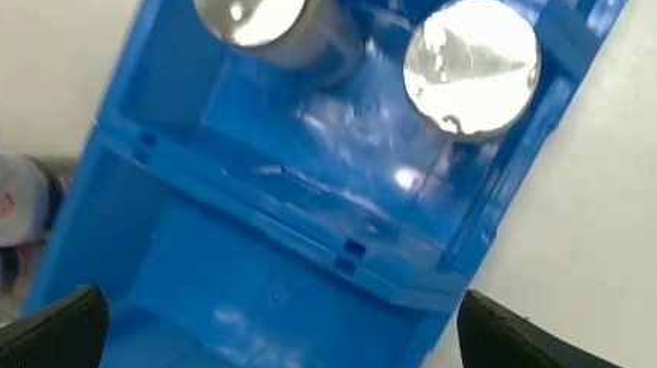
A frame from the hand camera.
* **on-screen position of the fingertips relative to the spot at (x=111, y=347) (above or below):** above
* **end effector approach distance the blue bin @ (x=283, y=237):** 12.3 cm
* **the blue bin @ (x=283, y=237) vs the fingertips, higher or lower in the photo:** higher
